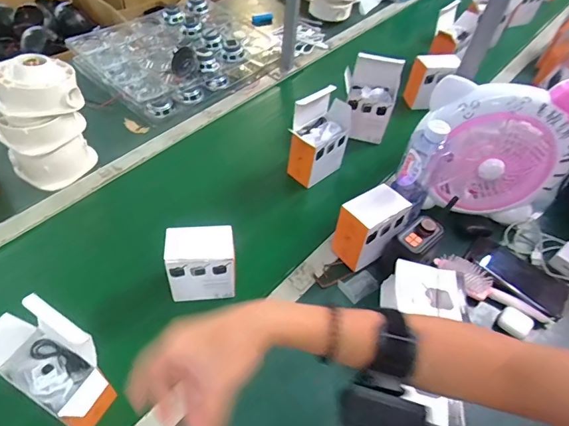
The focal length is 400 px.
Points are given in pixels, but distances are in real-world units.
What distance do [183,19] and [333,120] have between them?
594mm

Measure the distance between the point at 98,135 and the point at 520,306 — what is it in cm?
86.6

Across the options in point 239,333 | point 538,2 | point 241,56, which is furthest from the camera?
point 538,2

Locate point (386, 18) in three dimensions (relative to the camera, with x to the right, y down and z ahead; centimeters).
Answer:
(33.1, -64.0, 135.9)

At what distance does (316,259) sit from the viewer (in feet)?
2.336

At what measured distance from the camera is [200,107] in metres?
0.983

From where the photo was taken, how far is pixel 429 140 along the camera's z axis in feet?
2.007

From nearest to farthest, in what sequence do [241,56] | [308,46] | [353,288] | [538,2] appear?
[353,288]
[241,56]
[308,46]
[538,2]

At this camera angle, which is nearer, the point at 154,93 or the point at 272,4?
the point at 154,93

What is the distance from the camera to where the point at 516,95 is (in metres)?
0.664

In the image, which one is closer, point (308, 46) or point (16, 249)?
point (16, 249)

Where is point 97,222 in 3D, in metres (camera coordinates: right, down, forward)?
(-0.384, 0.020, 0.805)

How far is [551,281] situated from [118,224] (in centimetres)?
81.5

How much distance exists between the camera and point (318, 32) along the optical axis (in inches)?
46.98

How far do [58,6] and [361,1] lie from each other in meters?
1.032

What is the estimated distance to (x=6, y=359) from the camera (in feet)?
1.493

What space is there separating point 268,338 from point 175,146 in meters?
0.615

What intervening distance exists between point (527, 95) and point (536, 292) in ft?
1.071

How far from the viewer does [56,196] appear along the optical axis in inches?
28.99

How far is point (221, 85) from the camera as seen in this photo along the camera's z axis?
1.005 m

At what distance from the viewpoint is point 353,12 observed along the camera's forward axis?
1293mm

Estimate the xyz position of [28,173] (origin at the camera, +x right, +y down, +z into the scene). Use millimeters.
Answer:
(-487, -75, 741)

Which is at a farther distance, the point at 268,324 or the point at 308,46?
the point at 308,46
